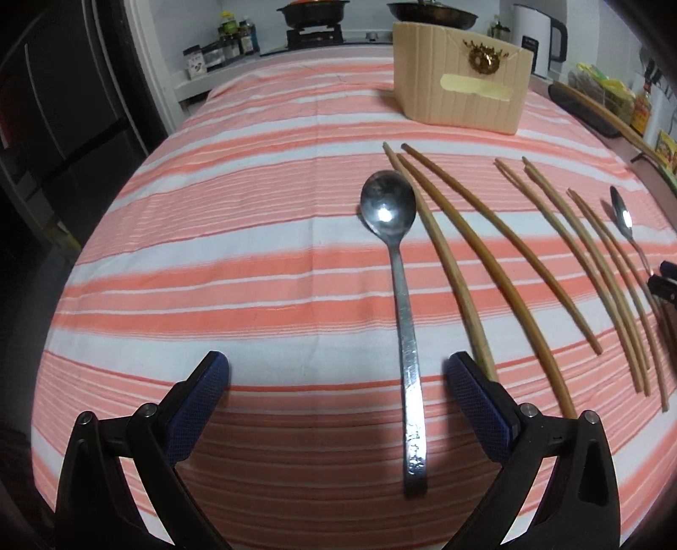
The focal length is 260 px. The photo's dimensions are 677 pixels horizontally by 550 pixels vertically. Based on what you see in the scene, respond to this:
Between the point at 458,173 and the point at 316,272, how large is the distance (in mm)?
150

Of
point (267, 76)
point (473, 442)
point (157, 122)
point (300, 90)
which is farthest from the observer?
point (157, 122)

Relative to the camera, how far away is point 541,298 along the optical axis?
0.119m

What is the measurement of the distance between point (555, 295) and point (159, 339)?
0.243 meters

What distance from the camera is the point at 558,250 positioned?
13.7cm

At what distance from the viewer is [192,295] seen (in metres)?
0.144

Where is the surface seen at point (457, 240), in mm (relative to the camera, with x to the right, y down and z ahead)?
(75, -24, 149)

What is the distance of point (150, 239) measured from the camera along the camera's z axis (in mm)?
182

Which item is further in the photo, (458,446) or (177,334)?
(177,334)

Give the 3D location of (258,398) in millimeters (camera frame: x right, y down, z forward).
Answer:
(-36, 54, 108)

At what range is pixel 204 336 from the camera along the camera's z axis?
0.419 ft

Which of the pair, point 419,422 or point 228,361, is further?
point 228,361

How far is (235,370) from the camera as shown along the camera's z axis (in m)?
0.116

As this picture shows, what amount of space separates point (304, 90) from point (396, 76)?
17.2cm

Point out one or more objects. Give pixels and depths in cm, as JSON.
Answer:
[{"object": "beige holder box", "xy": [460, 71], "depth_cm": 18.8}, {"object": "orange-and-white striped cloth", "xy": [253, 262], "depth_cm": 15.3}, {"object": "plain spoon", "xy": [402, 305], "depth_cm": 12.6}]

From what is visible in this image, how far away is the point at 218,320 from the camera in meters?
0.133

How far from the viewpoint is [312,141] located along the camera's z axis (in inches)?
9.24

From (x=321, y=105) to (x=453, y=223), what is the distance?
0.876 ft
